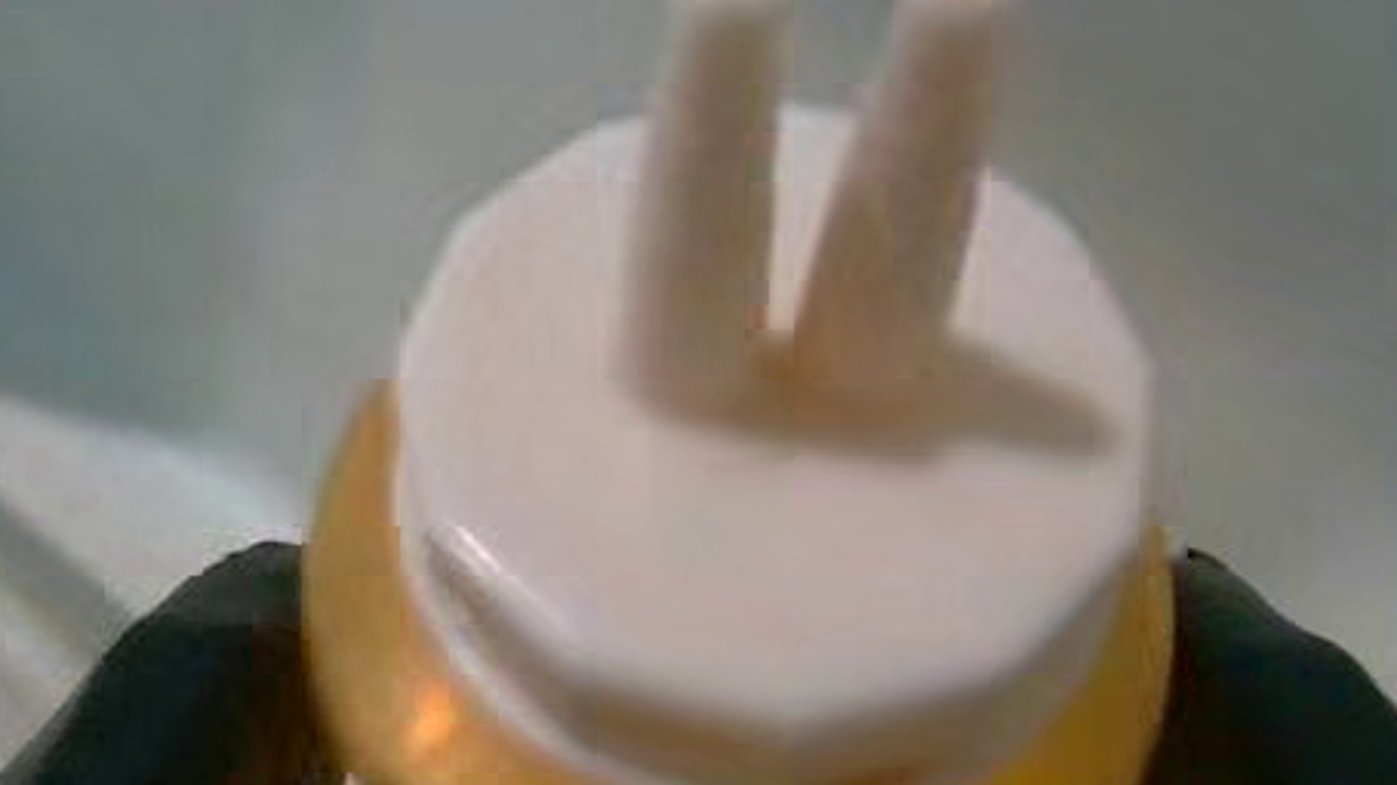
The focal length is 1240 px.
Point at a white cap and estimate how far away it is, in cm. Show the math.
Pixel: (792, 571)
Edge pixels: (398, 384), (1149, 384)
Apparent size = 1149 - 398 = 751 px
Physical size ~ 3.8 cm
Depth = focal length * physical size / apparent size = 1240 * 3.8 / 751 = 6.3 cm
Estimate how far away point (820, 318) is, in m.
0.062
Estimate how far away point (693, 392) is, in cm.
6.2
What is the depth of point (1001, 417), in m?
0.063
